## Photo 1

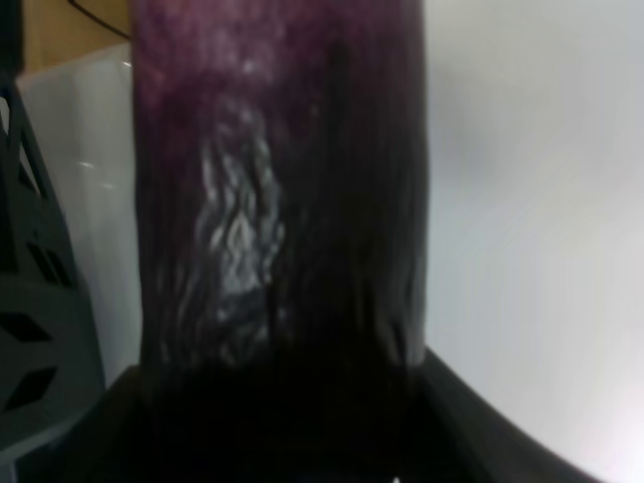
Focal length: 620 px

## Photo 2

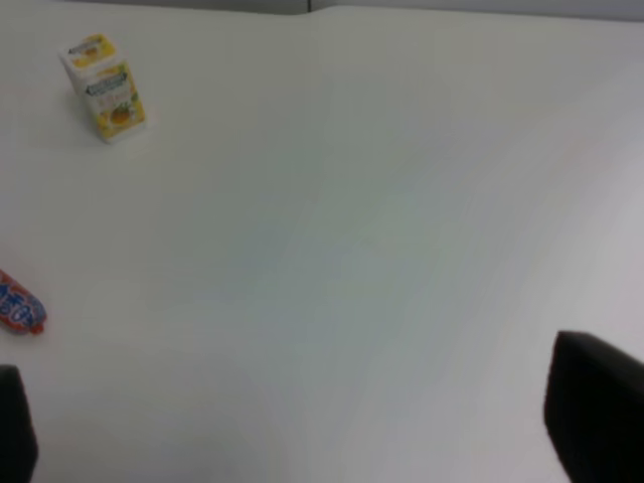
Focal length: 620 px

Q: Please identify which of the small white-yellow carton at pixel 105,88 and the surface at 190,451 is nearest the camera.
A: surface at 190,451
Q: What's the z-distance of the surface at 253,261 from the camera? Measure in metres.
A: 0.448
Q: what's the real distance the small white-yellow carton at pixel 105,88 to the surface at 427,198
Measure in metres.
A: 0.264
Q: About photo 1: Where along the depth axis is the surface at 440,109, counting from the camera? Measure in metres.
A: 0.255
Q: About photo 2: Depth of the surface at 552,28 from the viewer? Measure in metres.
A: 0.605
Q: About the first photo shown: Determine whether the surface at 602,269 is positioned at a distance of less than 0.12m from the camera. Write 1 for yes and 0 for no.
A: 0
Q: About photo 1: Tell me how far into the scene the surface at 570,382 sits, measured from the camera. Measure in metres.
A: 0.242
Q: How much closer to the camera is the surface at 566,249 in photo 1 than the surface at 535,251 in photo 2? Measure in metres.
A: 0.208
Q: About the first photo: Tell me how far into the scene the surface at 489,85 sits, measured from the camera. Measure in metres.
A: 0.250
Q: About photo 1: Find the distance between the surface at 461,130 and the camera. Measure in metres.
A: 0.253
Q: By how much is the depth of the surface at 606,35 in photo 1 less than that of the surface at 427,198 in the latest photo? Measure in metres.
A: 0.242
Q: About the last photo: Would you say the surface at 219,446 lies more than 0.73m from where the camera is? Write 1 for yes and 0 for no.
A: 0
